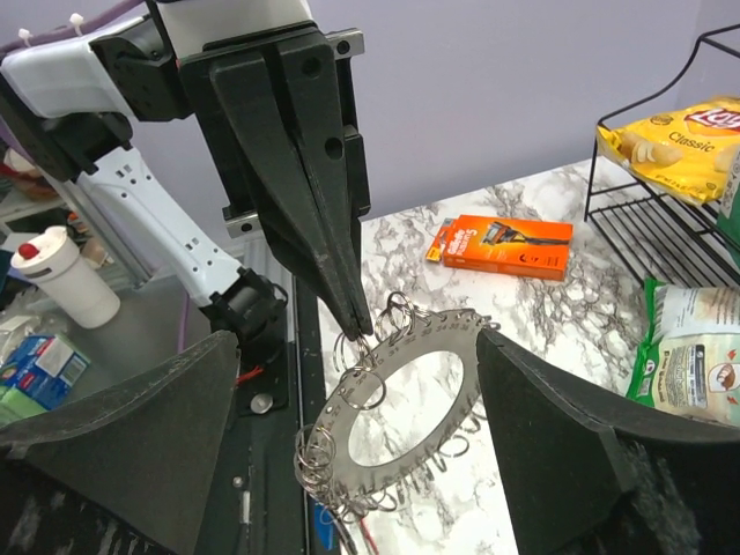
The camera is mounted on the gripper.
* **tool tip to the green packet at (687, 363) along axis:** 137mm
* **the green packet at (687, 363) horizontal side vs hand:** right
